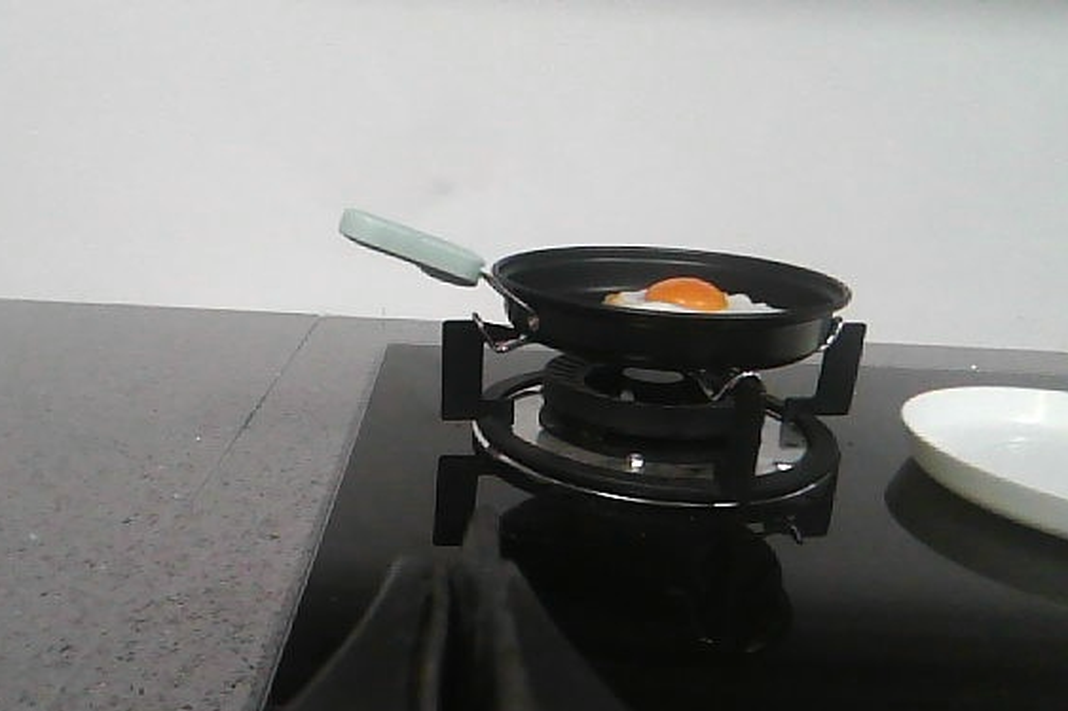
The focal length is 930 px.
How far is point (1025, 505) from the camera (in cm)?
37.9
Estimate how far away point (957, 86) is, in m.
0.680
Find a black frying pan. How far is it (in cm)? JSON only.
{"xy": [583, 323], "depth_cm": 38.5}
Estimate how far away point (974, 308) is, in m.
0.736
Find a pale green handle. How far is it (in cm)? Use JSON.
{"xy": [452, 264], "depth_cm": 39.0}
